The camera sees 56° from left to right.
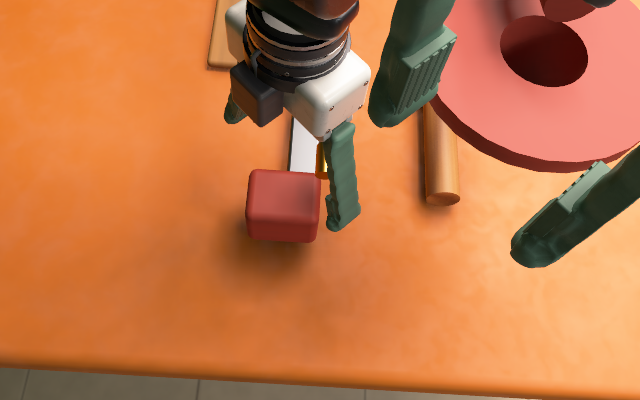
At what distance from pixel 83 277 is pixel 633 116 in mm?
502

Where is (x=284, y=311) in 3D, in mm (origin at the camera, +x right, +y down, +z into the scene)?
(-35, 111, 592)

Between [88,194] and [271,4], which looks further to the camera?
[88,194]

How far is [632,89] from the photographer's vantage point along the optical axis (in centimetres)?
39.0

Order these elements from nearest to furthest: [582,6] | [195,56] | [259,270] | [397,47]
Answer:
1. [397,47]
2. [582,6]
3. [259,270]
4. [195,56]

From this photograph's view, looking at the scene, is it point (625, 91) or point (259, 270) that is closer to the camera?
point (625, 91)

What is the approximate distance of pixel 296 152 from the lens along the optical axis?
0.649 meters

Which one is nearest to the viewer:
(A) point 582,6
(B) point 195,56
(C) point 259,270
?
(A) point 582,6

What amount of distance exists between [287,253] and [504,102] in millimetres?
306

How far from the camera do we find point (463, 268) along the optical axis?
0.623 m

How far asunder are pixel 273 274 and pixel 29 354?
0.790 feet

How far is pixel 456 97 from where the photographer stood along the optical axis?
37.8cm

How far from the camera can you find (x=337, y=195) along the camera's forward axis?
0.467 metres

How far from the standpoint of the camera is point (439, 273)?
2.032 feet

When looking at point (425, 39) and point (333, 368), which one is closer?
point (425, 39)

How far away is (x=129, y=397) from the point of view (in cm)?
122.6

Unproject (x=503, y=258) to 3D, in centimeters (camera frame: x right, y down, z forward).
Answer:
(19.4, 6.2, 63.1)

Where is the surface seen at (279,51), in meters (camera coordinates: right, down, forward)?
(-0.024, -0.087, 0.348)

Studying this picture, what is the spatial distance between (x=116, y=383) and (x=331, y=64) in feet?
3.517

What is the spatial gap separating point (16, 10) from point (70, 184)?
0.255 metres

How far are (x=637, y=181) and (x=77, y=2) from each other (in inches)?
28.80

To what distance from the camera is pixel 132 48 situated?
2.341 feet

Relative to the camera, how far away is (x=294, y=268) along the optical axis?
0.612 metres
